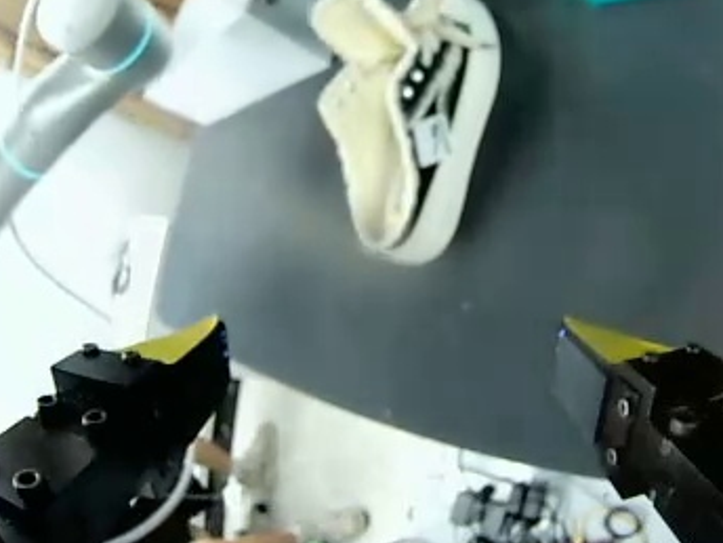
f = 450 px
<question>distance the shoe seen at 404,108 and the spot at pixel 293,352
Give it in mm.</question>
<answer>I'd say 286 mm.</answer>
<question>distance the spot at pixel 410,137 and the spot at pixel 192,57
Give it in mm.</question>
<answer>I'd say 401 mm.</answer>
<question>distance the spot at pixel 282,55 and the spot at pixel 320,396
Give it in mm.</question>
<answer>I'd say 409 mm.</answer>
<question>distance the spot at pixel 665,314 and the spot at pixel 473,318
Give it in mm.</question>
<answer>I'd say 142 mm.</answer>
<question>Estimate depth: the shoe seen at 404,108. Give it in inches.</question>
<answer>The shoe seen at 404,108 sits about 11.9 in away.</answer>
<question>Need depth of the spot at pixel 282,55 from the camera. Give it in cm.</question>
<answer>51.4 cm from the camera.</answer>
